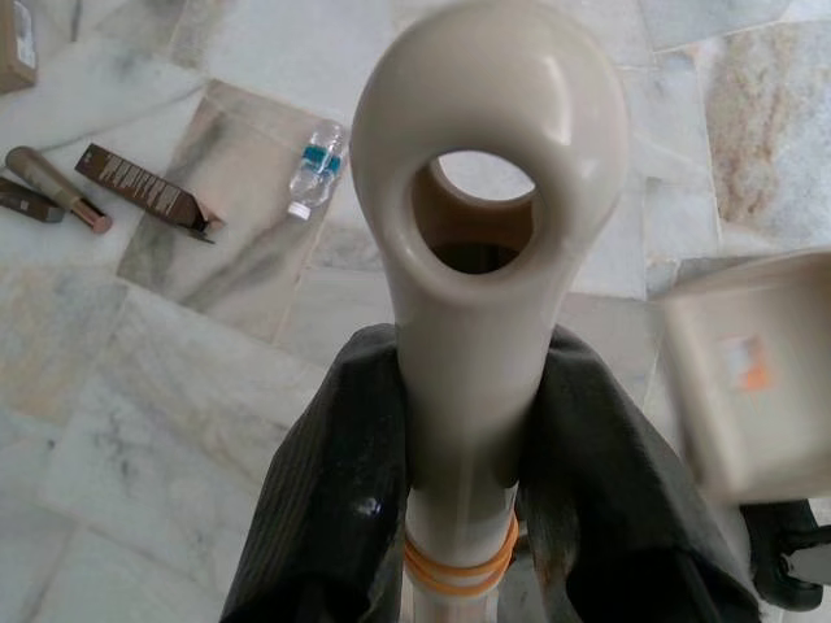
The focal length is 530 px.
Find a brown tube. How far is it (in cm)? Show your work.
Location: (24, 161)
Edge pixels: (10, 150), (110, 227)
Apparent size = √((110 - 10)² + (227 - 150)²) = 126 px
Physical size ≈ 17.2 cm
Distance = focal length × physical size / apparent size = 530 × 17.2 / 126 = 72.3 cm
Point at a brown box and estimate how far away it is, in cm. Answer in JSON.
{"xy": [18, 59], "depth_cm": 74.7}
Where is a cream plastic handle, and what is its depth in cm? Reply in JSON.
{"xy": [500, 78], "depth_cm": 6.2}
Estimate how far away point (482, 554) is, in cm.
9.8
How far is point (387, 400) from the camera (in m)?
0.067
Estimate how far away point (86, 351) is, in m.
0.722
